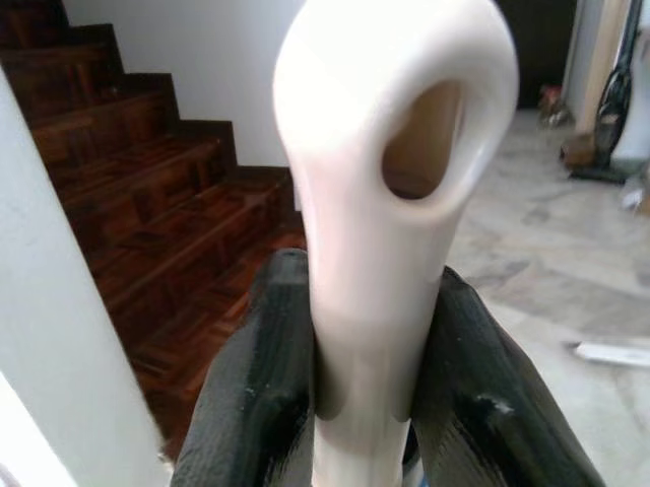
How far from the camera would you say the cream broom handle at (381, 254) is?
0.057 m, roughly.
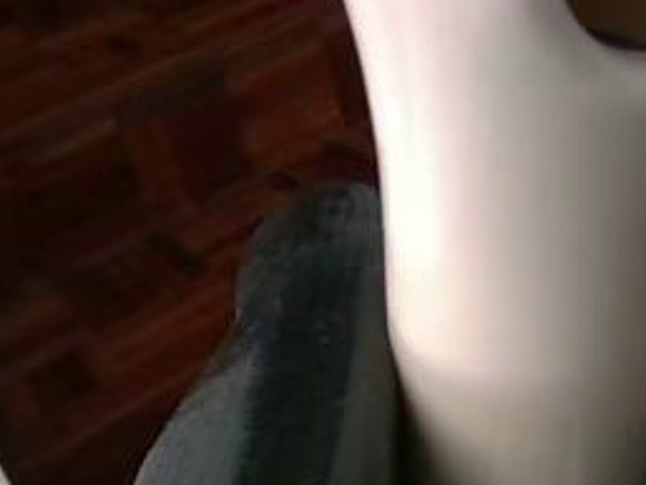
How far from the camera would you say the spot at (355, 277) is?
0.071 m, roughly.
